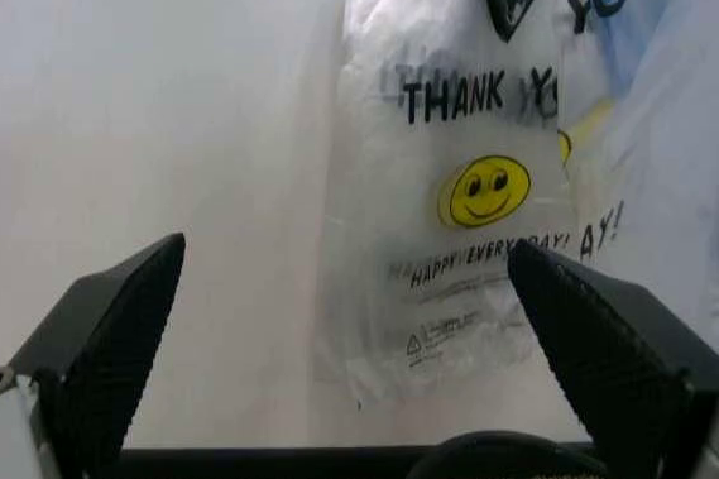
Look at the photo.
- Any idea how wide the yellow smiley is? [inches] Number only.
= 2.7
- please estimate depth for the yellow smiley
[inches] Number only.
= 18.4
